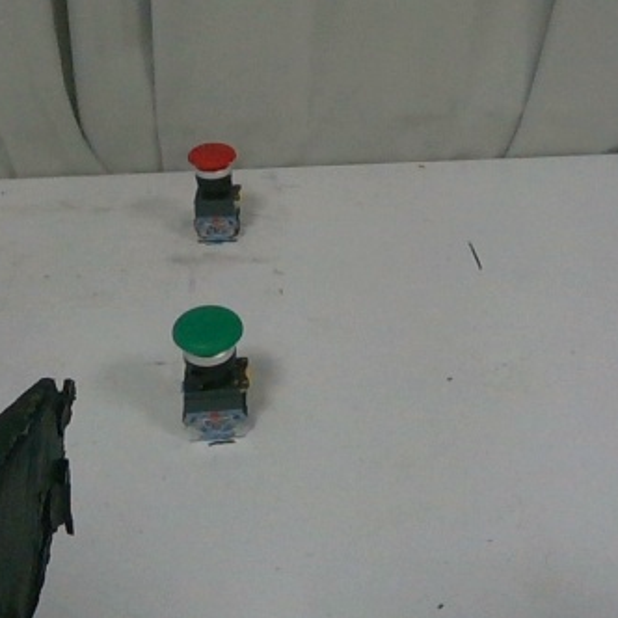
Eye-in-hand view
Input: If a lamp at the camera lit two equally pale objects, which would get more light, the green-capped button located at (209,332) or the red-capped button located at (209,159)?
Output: the green-capped button
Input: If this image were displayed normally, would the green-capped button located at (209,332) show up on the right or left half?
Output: left
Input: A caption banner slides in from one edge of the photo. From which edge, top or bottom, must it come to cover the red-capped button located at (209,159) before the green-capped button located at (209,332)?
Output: top
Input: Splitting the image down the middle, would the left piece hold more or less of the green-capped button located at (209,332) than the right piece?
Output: more
